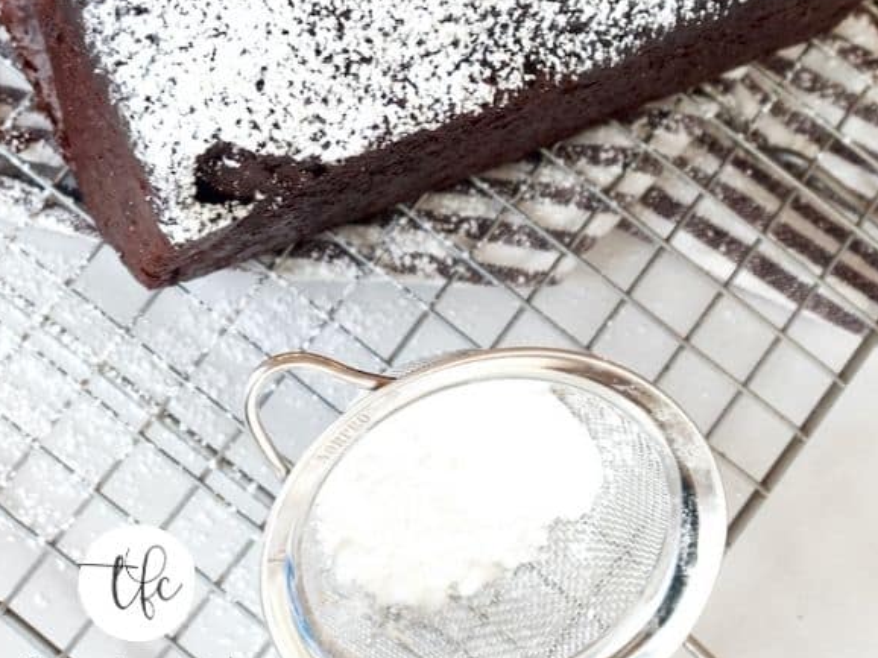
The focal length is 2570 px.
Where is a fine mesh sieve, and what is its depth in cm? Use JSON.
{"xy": [520, 607], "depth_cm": 49.6}
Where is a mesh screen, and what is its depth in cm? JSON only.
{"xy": [526, 594], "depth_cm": 49.6}
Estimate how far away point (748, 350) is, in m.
0.553
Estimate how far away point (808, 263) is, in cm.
54.3
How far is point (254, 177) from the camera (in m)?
0.473
